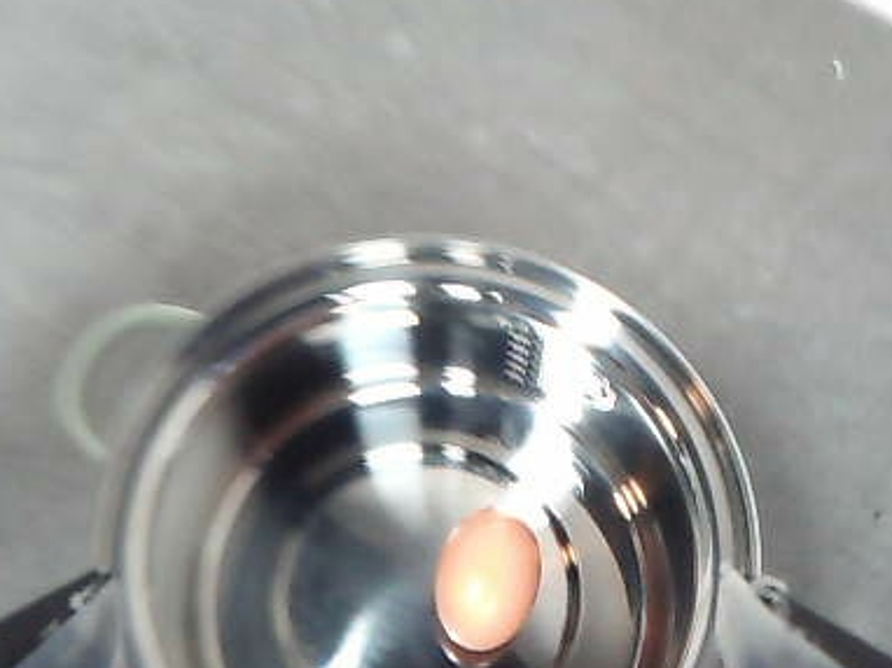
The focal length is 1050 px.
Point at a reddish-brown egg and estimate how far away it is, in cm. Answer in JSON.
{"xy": [491, 580], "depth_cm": 40.4}
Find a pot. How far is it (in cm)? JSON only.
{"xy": [178, 610], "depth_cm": 38.1}
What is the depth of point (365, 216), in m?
0.572
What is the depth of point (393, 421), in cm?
44.7
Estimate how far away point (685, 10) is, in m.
0.631
